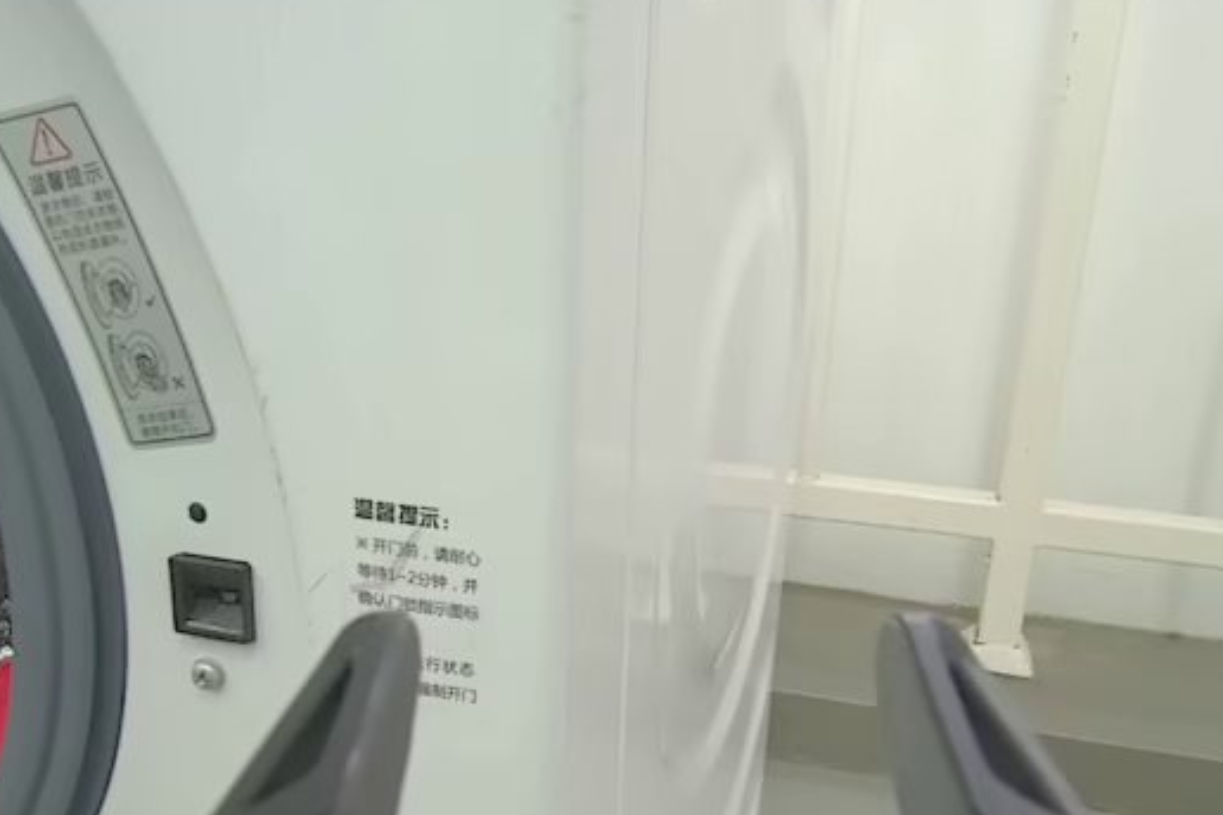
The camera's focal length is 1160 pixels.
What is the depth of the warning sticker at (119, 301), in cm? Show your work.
Real span ≈ 8.3 cm
Opposite edges: (32, 109), (182, 439)
Span in the image = √((182 − 32)² + (439 − 109)²) = 362 px
Distance from the camera = focal length × real span / span in the image = 1160 × 8.3 / 362 = 26.6 cm
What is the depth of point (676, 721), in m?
0.387
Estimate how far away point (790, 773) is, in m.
1.051
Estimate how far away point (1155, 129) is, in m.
1.042
